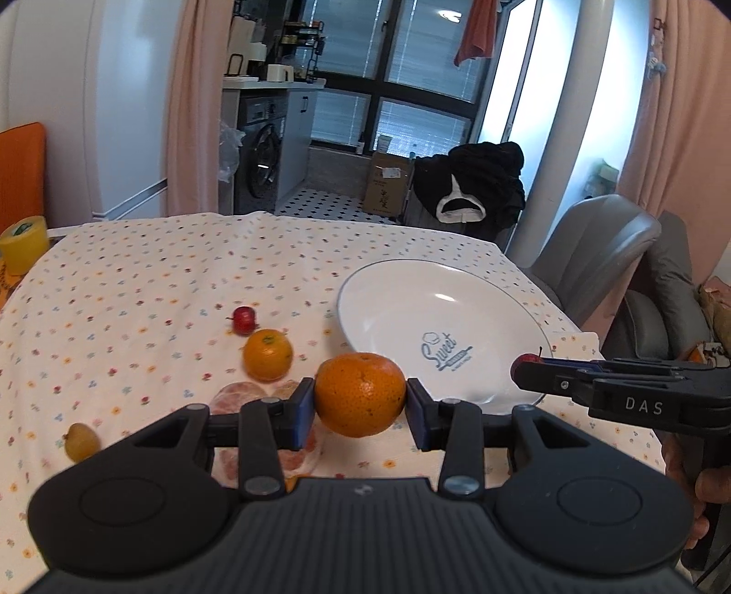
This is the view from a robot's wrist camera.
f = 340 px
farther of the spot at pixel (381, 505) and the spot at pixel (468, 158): the spot at pixel (468, 158)
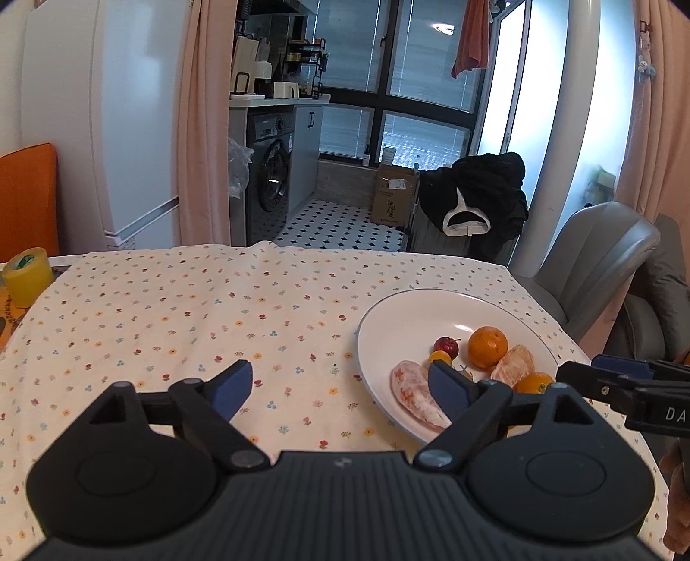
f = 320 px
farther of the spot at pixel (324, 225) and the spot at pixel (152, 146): the spot at pixel (324, 225)
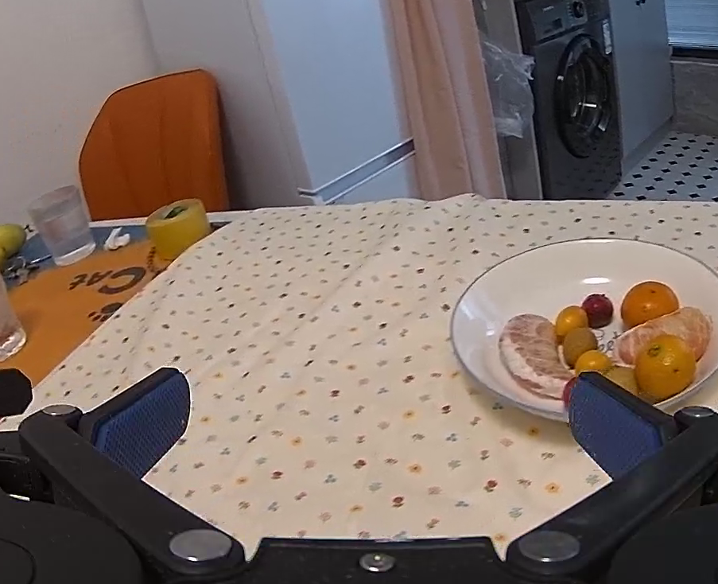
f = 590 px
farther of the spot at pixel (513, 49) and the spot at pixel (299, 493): the spot at pixel (513, 49)
